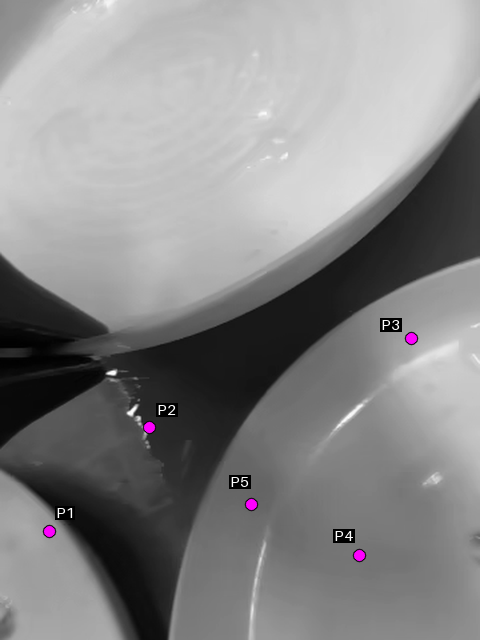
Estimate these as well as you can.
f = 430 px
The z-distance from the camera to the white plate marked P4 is 10.7 cm.
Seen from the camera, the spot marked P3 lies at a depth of 11.8 cm.
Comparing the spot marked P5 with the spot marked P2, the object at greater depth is the spot marked P2.
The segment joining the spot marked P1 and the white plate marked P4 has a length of 8.8 cm.
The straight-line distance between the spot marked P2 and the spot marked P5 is 4.2 cm.
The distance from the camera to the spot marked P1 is 12.2 cm.
